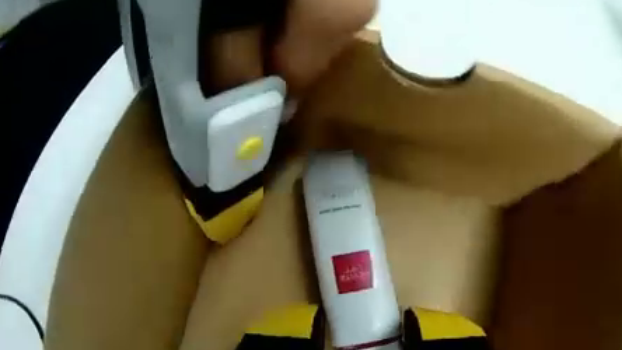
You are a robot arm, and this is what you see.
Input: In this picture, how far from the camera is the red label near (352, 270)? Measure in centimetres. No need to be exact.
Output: 11
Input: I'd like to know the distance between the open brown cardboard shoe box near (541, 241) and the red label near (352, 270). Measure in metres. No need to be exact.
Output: 0.09
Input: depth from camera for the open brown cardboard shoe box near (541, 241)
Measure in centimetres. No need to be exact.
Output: 11
